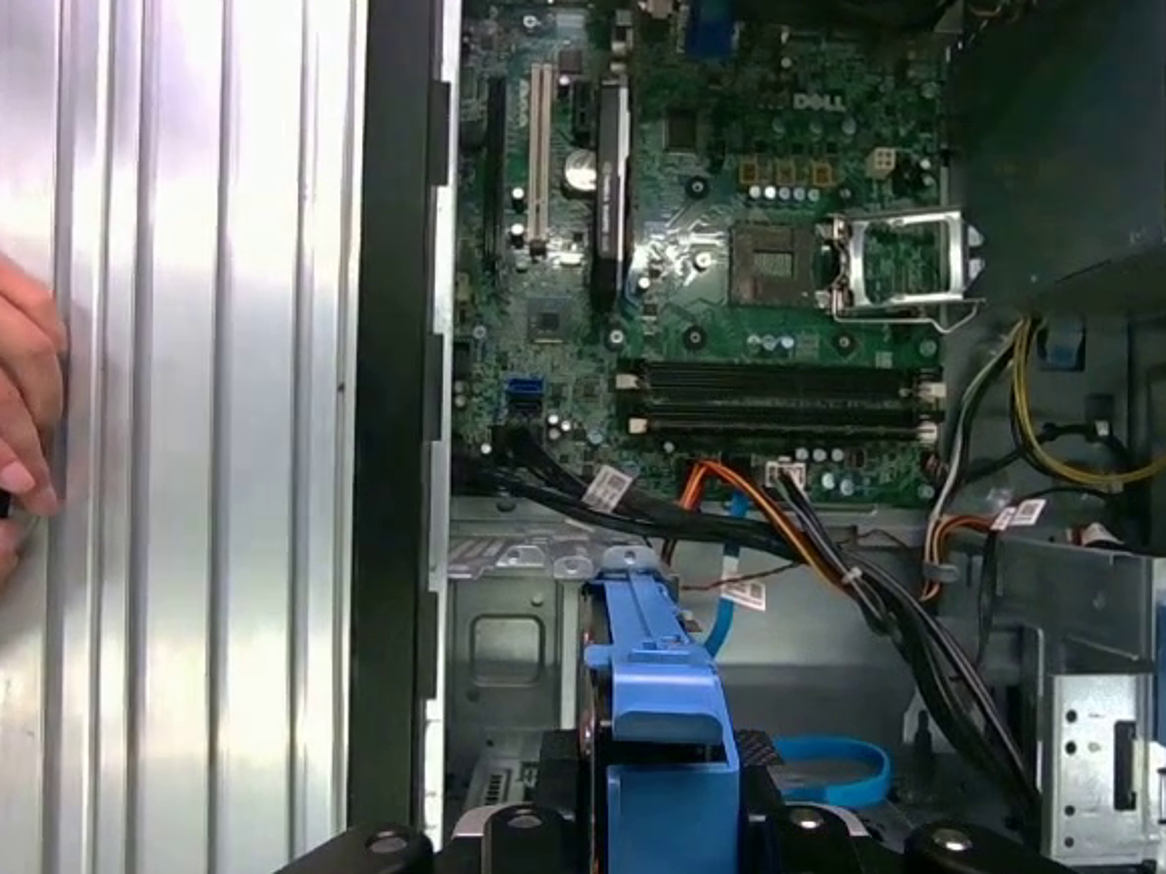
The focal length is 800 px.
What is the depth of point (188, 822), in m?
0.395
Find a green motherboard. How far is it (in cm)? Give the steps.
Position in the image: (776, 129)
Endpoints: (689, 460), (708, 48)
Span in pixels = √((708 - 689)² + (460 - 48)²) = 412 px
Physical span ≈ 20.6 cm
Depth = focal length × physical span / span in pixels = 800 × 20.6 / 412 = 40.0 cm
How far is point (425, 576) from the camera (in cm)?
23.5
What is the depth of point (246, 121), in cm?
40.4
